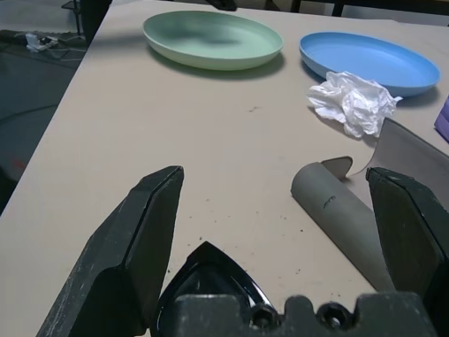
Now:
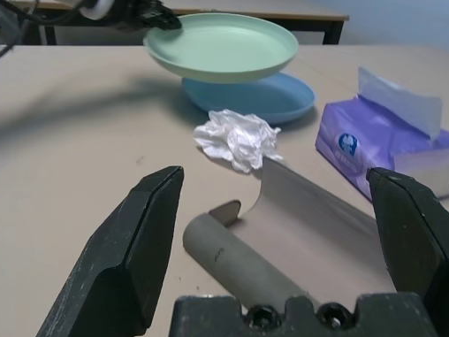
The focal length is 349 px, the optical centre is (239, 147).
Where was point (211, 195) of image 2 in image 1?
[320, 151]
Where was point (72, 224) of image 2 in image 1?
[191, 152]
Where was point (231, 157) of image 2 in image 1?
[343, 120]
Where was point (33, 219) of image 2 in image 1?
[159, 142]
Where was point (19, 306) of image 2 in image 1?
hidden
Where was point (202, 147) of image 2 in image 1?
[314, 107]
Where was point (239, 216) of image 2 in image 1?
[348, 175]
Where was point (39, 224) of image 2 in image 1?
[163, 147]
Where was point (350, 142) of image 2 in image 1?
out of view
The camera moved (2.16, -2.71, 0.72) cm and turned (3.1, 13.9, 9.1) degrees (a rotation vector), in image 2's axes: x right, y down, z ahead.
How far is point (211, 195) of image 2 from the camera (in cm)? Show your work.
In image 1: (320, 151)
Lens distortion: small
Corrected for the turn = (320, 151) rotated by (-3.1, -13.9, -9.1) degrees = (235, 164)
Parallax in y = 164 − 195 = -31 px
Pixels from centre = 164 − 147 = 17 px
Depth = (focal length × move down − pixels from centre × move ahead) ÷ parallax = (349 × (-2.71) − 17 × 0.72) ÷ (-31) = (-945.79 − 12.24) ÷ (-31) = -958.03 ÷ (-31) = 30.9 cm
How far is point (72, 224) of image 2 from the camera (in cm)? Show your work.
In image 1: (191, 152)
Lens distortion: small
Corrected for the turn = (191, 152) rotated by (-3.1, -13.9, -9.1) degrees = (103, 187)
Parallax in y = 187 − 224 = -37 px
Pixels from centre = 187 − 147 = 40 px
Depth = (focal length × move down − pixels from centre × move ahead) ÷ parallax = (349 × (-2.71) − 40 × 0.72) ÷ (-37) = (-945.79 − 28.8) ÷ (-37) = -974.59 ÷ (-37) = 26.3 cm
